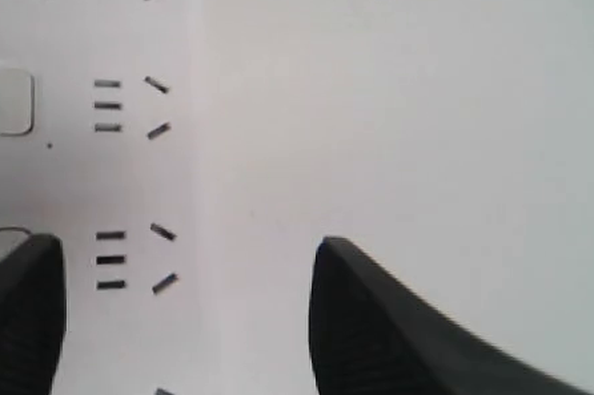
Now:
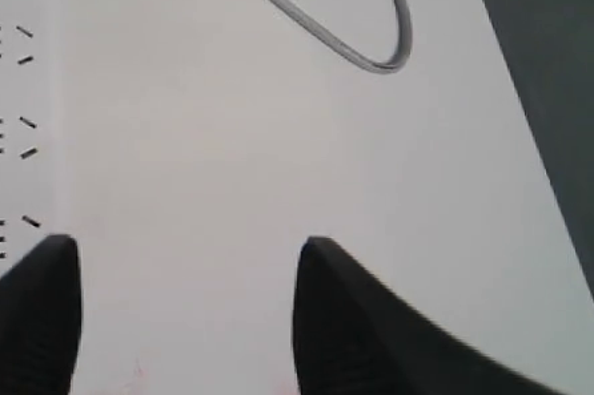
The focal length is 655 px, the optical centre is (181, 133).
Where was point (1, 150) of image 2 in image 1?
[120, 128]
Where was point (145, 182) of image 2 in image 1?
[320, 163]
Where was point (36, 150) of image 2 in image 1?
[168, 127]
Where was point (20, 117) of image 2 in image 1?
[146, 78]
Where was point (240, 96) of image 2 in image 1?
[455, 35]
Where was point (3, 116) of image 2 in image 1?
[121, 77]
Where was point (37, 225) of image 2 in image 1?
[171, 237]
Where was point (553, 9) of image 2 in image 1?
out of view
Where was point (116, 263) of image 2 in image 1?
[280, 279]
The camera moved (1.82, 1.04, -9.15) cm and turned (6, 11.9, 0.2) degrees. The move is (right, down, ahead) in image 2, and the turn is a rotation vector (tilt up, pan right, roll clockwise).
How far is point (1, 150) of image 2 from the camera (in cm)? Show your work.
Match in image 1: (120, 128)
Lens distortion: small
Corrected for the turn = (120, 128) rotated by (-6, -11.9, -0.2) degrees = (-23, 199)
Shift in y = 199 - 150 = 49 px
Pixels from centre = 199 - 133 = 66 px
Depth = (focal length * move down - pixels from centre * move ahead) / shift = (655 * 1.04 - 66 * (-9.15)) / 49 = (681.2 - (-603.9)) / 49 = 1285.1 / 49 = 26.2 cm
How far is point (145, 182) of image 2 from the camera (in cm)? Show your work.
Match in image 1: (320, 163)
Lens distortion: small
Corrected for the turn = (320, 163) rotated by (-6, -11.9, -0.2) degrees = (183, 231)
Shift in y = 231 - 182 = 49 px
Pixels from centre = 231 - 133 = 98 px
Depth = (focal length * move down - pixels from centre * move ahead) / shift = (655 * 1.04 - 98 * (-9.15)) / 49 = (681.2 - (-896.7)) / 49 = 1577.9 / 49 = 32.2 cm
